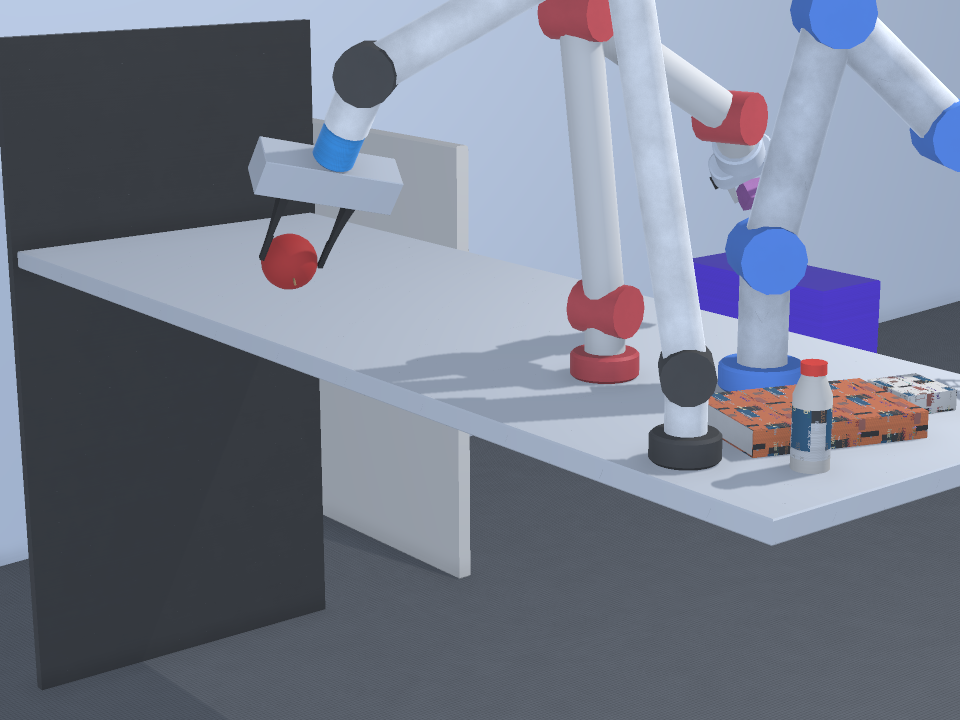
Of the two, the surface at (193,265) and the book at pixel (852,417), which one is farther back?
surface at (193,265)
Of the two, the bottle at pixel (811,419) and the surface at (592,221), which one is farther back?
surface at (592,221)
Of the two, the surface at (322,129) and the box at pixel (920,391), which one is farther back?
box at pixel (920,391)
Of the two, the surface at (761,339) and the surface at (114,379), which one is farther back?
surface at (114,379)
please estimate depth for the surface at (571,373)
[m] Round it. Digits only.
2.5
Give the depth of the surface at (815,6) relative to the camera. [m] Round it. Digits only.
2.3
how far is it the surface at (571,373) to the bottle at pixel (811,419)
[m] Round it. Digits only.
0.5
